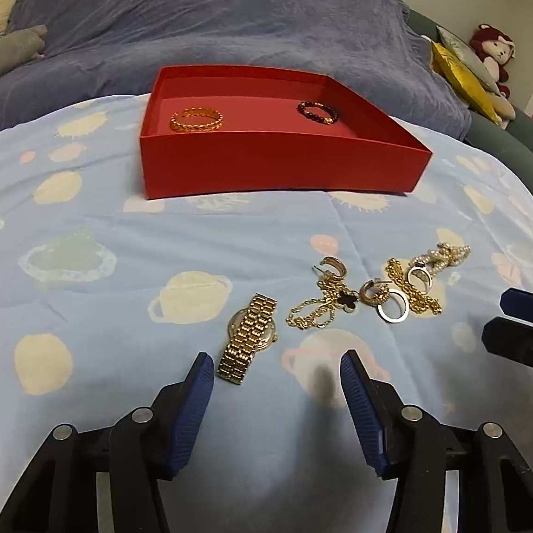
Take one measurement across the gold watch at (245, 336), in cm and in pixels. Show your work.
True size ≈ 2.1 cm
Edge pixels: (228, 323), (262, 350)
Size in pixels = sqrt((262 - 228)^2 + (350 - 323)^2) = 43 px
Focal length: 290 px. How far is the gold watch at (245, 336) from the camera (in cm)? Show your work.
Depth = focal length * true size / size in pixels = 290 * 2.1 / 43 = 14.2 cm
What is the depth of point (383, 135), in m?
0.269
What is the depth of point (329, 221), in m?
0.202
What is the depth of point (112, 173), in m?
0.191
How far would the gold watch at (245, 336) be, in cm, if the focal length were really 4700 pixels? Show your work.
Depth = focal length * true size / size in pixels = 4700 * 2.1 / 43 = 229.5 cm
